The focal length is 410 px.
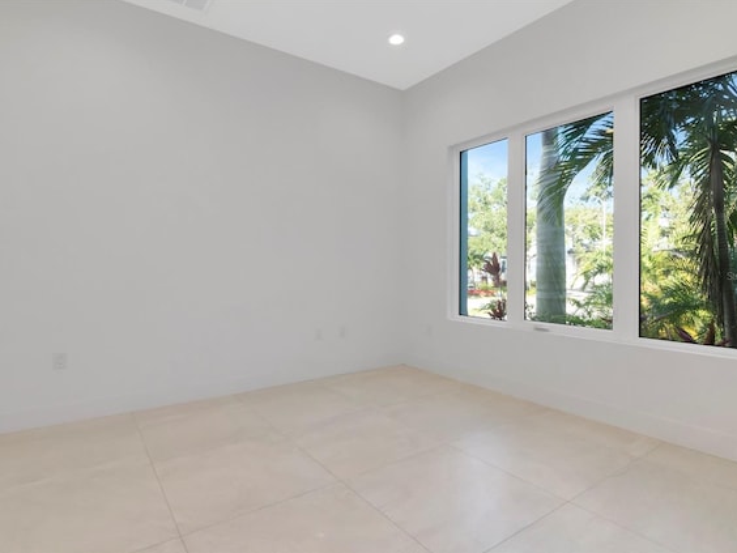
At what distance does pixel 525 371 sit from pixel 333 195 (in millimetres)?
2476

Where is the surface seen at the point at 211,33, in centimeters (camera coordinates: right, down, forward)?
(-136, -210, 349)

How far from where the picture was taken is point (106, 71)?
9.98 ft

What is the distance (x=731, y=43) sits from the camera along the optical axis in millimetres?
2435

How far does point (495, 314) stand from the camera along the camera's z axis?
13.0ft

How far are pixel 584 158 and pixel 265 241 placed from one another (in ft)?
9.14

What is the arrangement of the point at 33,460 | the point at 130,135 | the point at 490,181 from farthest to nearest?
the point at 490,181, the point at 130,135, the point at 33,460

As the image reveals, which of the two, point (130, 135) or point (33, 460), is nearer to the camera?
point (33, 460)

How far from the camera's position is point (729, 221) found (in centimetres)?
255

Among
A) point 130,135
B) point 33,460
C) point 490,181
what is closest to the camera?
point 33,460

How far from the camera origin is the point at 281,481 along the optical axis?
2127 millimetres

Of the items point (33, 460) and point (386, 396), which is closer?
point (33, 460)

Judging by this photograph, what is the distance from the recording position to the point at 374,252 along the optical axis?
15.0ft

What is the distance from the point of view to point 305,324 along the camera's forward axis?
13.3 feet

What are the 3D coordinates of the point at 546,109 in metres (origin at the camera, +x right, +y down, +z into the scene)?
(1.44, -1.35, 3.35)

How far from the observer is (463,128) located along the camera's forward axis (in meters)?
4.03

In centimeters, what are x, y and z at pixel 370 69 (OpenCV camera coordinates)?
(2, -214, 423)

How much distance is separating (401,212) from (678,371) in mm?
2979

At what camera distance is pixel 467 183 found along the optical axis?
427cm

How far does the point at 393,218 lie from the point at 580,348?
239 cm

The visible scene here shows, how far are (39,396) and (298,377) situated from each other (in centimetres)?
203

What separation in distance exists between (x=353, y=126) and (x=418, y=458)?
11.0 ft

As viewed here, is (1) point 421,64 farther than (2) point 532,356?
Yes
